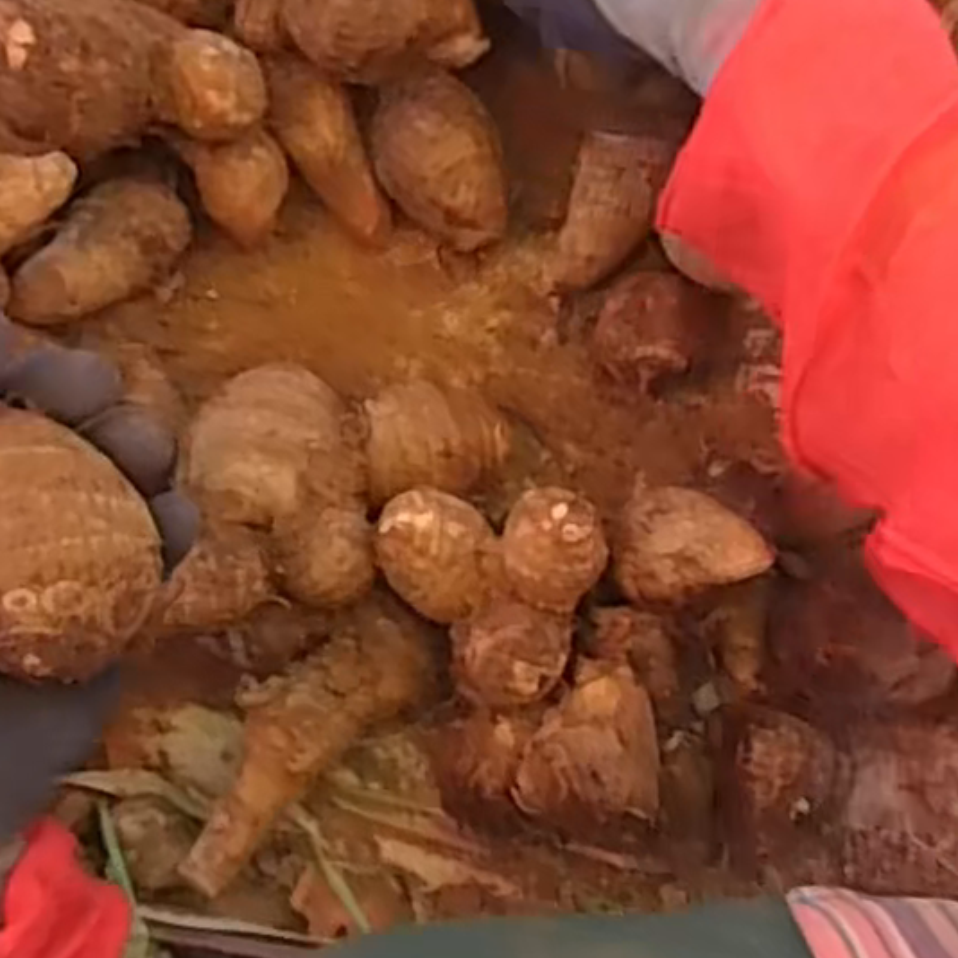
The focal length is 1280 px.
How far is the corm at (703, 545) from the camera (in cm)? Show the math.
Edges: (614, 552), (774, 552)
Real size ~ 5.2 cm
Size in pixels = 774 - 614 = 160 px
Depth = focal length * real size / size in pixels = 1280 * 5.2 / 160 = 41.6 cm
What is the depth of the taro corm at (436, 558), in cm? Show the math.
Edges: (436, 491), (436, 624)
Real size ~ 4.5 cm
Size in pixels = 624 - 491 = 133 px
Depth = focal length * real size / size in pixels = 1280 * 4.5 / 133 = 43.3 cm
